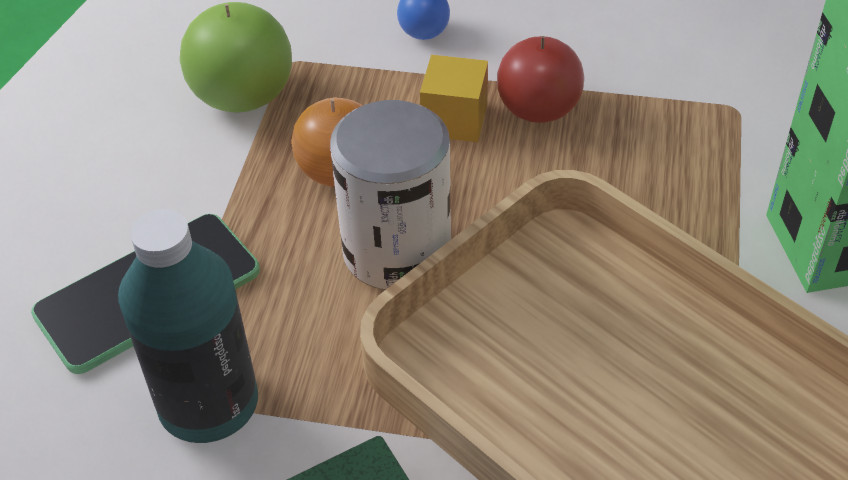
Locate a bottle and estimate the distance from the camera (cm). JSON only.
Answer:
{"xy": [187, 331], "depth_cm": 64.1}

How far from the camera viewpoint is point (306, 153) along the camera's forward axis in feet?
2.71

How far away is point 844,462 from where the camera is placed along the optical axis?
27.47 inches

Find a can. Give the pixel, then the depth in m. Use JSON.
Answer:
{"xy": [391, 188], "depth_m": 0.719}

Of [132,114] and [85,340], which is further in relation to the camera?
[132,114]

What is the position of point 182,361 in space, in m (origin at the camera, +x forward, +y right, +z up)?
(0.659, -0.133, -0.067)

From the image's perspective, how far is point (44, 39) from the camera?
8.146ft

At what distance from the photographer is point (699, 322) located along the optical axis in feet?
2.52

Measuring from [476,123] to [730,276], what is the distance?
22.4 cm

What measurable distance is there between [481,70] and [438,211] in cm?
16.6

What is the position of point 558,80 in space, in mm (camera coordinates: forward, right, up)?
(859, 97, 115)

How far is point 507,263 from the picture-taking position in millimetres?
806

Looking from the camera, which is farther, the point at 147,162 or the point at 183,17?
the point at 183,17

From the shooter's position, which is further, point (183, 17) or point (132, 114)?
point (183, 17)

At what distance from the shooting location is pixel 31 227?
84.4cm

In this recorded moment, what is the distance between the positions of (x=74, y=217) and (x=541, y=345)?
1.134 ft

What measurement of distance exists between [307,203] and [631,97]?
265mm

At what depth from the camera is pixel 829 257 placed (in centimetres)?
76.1

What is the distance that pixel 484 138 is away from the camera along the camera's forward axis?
89.2cm
